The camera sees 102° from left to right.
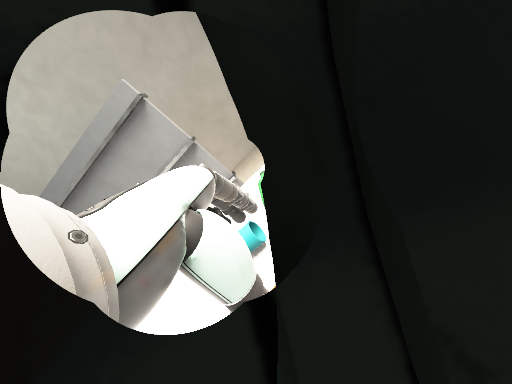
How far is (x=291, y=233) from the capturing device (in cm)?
2.1

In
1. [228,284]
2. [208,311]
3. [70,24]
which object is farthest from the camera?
[70,24]

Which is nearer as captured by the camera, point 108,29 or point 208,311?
point 208,311

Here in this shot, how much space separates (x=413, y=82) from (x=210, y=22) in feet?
0.058

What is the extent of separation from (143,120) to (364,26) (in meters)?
3.304

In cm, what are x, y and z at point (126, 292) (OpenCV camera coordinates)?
(-3.4, 2.6, 5.5)

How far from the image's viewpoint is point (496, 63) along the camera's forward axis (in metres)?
0.018

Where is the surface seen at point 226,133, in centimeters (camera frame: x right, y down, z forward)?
(-64.0, -127.0, 454.7)

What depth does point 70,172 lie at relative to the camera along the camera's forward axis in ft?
9.870

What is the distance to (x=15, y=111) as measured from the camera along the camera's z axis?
396.0 centimetres

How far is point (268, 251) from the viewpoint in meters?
0.606

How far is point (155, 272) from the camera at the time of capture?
0.063 m

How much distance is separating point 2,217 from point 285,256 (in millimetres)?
20

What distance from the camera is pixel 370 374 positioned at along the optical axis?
0.058ft

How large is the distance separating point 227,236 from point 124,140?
11.172 feet

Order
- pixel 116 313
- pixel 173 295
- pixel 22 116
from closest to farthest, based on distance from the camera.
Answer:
pixel 116 313, pixel 173 295, pixel 22 116

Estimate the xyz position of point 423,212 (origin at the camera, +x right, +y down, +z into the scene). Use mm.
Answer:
(16, 2, 19)

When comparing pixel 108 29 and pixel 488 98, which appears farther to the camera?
pixel 108 29

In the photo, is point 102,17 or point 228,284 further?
point 102,17

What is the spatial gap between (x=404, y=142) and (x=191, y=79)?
185.67 inches

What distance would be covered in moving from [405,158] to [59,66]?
5.563 metres

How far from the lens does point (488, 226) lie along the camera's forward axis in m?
0.019

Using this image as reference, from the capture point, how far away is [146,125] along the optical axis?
2832mm
